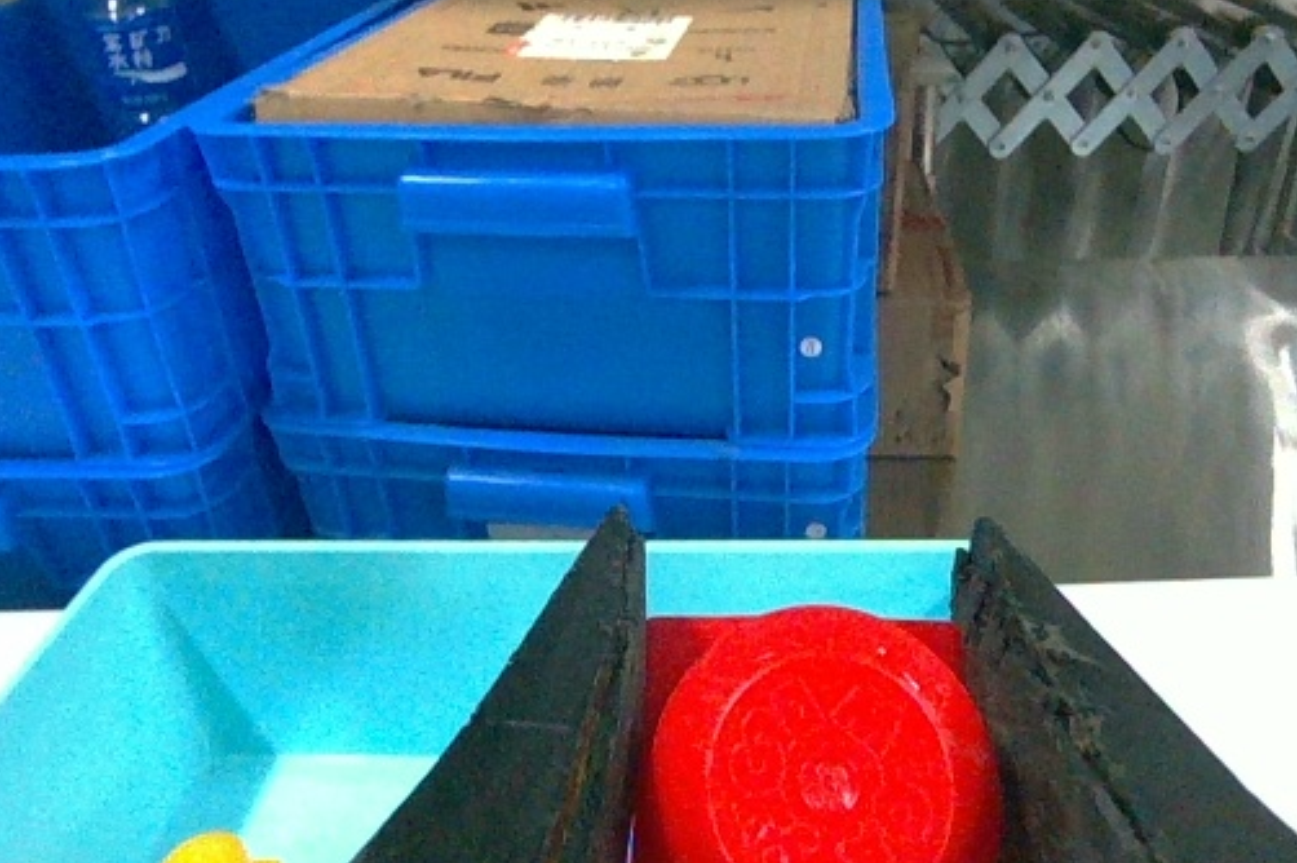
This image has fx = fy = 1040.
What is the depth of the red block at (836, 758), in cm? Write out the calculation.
Real size ~ 2.7 cm
Endpoints: (647, 758), (993, 758)
Size in the image = 993 - 647 = 346 px
Depth = focal length * real size / size in the image = 1040 * 2.7 / 346 = 8.1 cm
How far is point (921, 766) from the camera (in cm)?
7.6
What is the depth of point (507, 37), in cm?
65.0
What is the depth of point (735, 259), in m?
0.46
